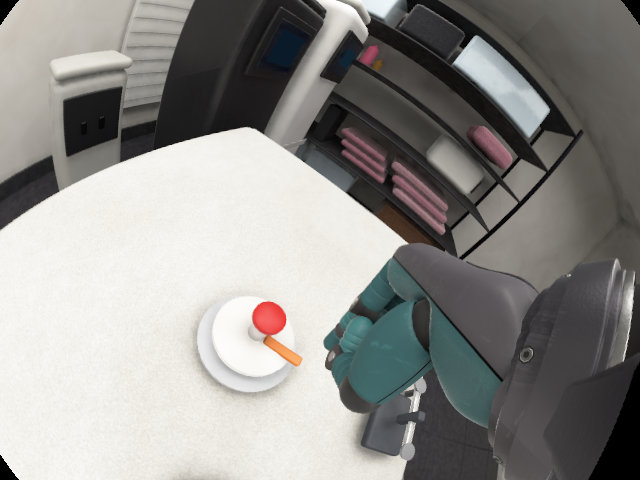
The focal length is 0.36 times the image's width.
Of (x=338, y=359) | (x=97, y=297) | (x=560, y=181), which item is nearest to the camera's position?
(x=338, y=359)

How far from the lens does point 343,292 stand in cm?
52.7

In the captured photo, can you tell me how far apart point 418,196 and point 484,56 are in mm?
1272

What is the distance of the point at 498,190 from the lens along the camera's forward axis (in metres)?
1.92

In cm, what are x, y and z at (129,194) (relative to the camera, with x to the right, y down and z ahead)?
(-41.3, -9.9, 37.8)

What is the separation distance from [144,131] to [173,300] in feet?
7.55

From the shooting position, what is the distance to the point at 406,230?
75.39 inches

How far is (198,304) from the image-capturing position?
1.107 ft

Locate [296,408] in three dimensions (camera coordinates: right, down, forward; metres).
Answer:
(-0.038, 0.269, 0.302)

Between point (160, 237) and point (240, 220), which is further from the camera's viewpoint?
point (240, 220)

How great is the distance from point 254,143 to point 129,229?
56.5 centimetres

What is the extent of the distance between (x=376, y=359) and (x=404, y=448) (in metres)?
0.34

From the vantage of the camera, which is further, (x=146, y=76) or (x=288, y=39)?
(x=146, y=76)

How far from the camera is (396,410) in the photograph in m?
0.34

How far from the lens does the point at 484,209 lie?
2086 millimetres

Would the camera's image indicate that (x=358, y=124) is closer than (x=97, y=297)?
No

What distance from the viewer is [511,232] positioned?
6.722 feet

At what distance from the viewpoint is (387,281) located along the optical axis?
129 mm

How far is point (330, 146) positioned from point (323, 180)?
3.914 feet

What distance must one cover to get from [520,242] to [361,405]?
3.08m

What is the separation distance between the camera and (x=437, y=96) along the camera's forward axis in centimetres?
174.2

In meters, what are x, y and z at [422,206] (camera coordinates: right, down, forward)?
(0.852, -0.278, 1.788)

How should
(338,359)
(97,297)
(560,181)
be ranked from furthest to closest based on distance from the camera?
(560,181) > (97,297) > (338,359)
